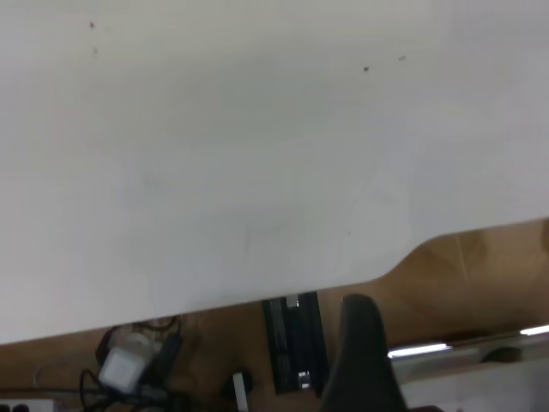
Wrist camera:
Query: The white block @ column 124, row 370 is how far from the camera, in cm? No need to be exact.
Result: 110 centimetres
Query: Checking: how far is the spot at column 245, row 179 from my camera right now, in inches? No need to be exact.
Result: 15 inches
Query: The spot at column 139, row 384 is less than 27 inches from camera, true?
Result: nope
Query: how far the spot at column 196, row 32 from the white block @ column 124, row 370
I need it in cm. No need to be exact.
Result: 88 centimetres
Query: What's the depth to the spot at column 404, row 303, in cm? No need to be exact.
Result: 117 centimetres
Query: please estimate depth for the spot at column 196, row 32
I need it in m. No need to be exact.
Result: 0.41 metres
